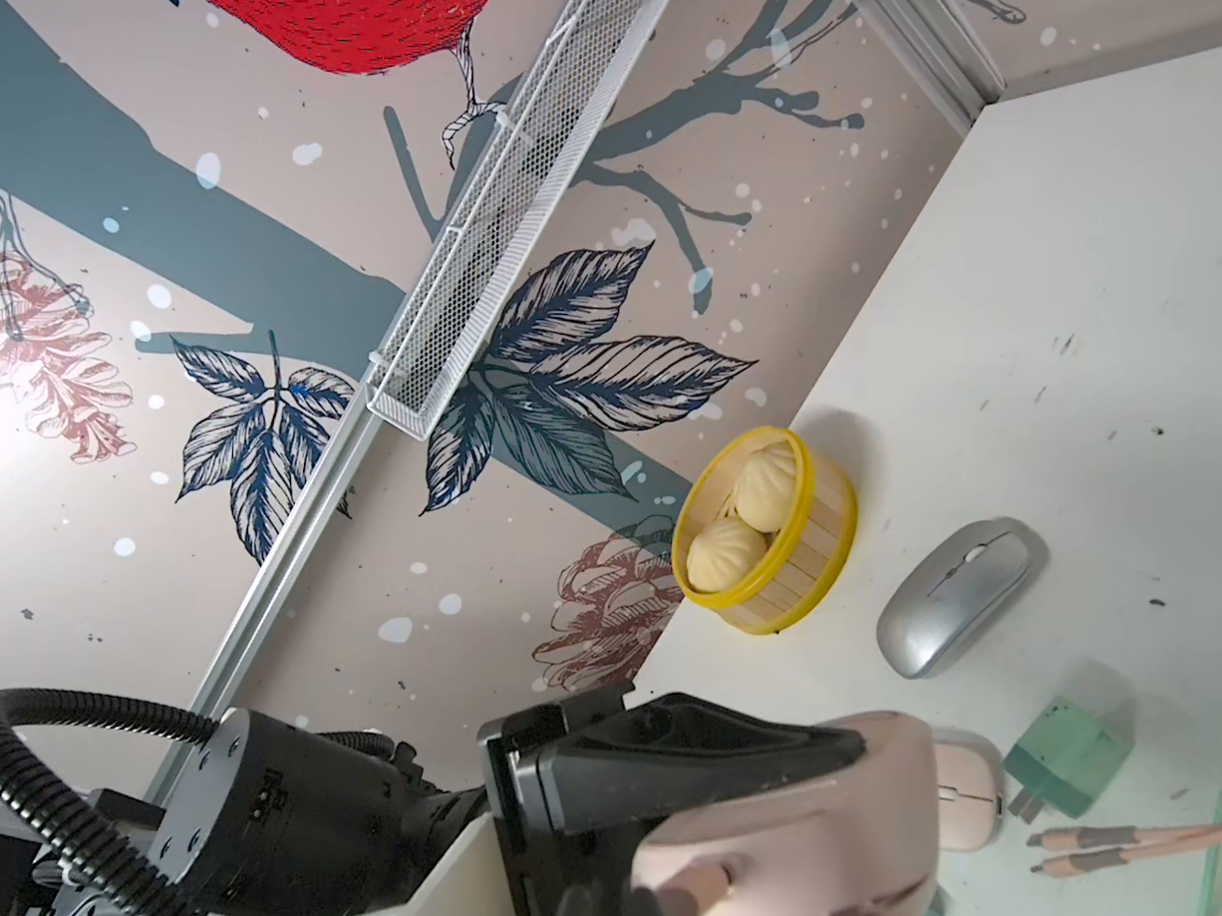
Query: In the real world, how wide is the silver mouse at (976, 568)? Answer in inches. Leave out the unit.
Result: 2.1
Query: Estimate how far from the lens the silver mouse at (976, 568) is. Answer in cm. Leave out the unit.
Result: 42.4
